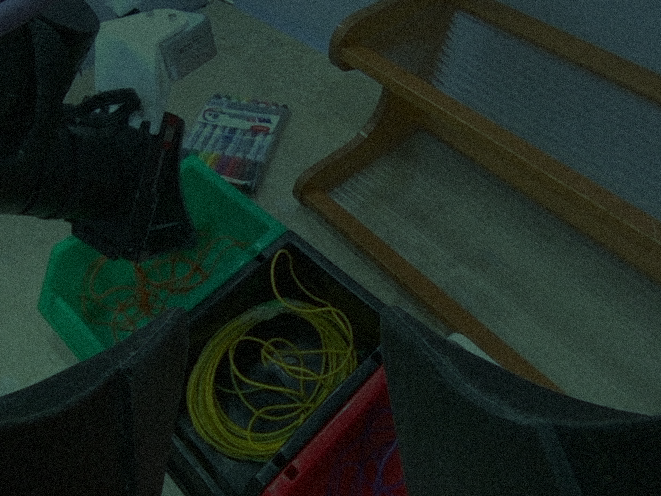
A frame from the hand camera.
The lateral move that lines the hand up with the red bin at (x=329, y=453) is 27 mm right.
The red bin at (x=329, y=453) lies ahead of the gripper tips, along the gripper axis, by 9 mm.
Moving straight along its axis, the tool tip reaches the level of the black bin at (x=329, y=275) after 127 mm.
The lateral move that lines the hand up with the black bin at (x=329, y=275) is 32 mm right.
